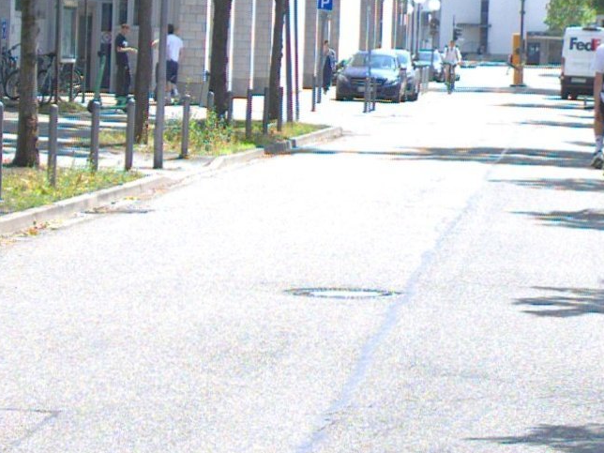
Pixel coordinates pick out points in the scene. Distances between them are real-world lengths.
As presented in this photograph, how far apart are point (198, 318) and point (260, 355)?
1849 mm

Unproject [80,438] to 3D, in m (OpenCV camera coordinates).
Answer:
(-0.90, 0.85, 13.05)

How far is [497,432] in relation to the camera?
13553 millimetres

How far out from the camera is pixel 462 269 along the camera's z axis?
913 inches

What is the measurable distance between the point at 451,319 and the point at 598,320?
0.97 metres

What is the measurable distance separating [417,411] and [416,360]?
2.17 meters

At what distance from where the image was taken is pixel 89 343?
16.8 meters

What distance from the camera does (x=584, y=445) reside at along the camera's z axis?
1324 centimetres

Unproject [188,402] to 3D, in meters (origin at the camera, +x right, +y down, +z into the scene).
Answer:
(-0.51, 0.78, 14.40)

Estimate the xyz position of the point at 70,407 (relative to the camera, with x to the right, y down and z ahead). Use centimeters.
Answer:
(-101, 78, 1408)

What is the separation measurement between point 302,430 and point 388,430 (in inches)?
14.9

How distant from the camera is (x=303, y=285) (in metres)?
21.1

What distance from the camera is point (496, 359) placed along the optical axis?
54.8 feet

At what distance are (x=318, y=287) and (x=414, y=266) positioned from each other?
266 centimetres

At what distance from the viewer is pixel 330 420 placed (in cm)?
1393

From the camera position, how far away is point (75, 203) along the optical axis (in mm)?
28078

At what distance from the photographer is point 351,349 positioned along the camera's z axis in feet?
55.3
